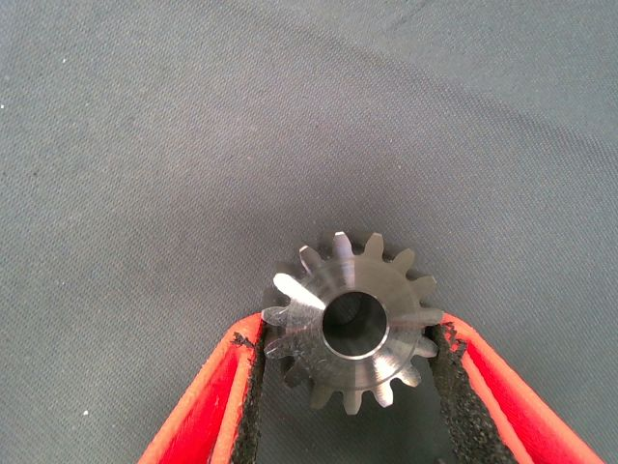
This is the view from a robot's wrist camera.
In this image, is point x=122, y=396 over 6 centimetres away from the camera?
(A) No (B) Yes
(B)
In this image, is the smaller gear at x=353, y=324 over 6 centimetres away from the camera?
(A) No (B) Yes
(B)
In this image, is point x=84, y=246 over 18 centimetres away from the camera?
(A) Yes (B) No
(B)
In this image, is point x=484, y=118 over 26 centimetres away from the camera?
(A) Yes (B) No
(B)
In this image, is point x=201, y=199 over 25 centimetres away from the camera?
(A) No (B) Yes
(A)
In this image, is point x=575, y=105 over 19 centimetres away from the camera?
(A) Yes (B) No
(B)
